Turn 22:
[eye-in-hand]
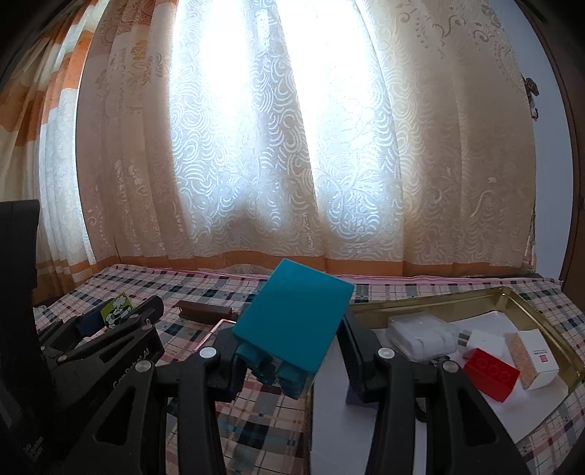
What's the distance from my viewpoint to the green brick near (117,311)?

0.134 metres

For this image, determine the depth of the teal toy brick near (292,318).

0.074 metres

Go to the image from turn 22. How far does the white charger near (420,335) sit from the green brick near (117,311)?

0.265 metres

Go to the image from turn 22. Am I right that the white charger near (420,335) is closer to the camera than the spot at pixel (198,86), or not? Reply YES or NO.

YES

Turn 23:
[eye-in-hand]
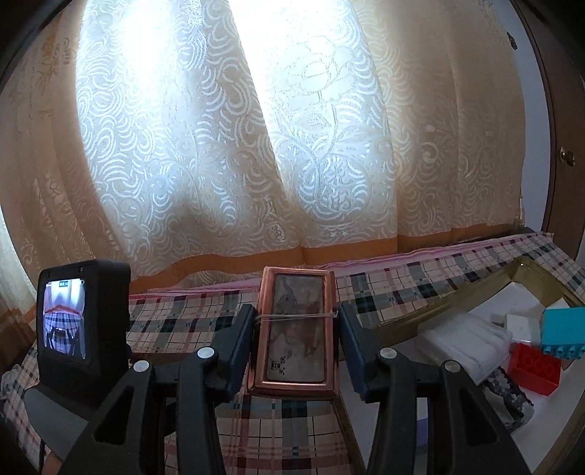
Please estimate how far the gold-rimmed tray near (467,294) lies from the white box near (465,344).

0.068 metres

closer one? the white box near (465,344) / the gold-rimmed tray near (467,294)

the white box

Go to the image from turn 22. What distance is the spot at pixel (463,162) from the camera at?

0.271 metres

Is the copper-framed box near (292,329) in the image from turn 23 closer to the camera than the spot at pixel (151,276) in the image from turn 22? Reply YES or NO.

YES

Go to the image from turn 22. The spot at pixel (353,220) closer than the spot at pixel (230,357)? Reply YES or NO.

NO

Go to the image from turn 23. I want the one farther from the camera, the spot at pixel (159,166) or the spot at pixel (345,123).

the spot at pixel (159,166)

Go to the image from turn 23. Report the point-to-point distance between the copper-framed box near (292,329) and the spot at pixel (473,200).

0.360 metres

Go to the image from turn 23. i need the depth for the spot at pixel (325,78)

0.187 metres

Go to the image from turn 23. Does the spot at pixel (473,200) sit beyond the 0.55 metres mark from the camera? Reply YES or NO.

NO

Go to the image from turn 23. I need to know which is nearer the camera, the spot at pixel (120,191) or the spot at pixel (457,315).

the spot at pixel (457,315)

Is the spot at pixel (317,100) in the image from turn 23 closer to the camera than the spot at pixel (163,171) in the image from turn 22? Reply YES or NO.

YES

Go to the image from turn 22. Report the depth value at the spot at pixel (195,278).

0.427 metres

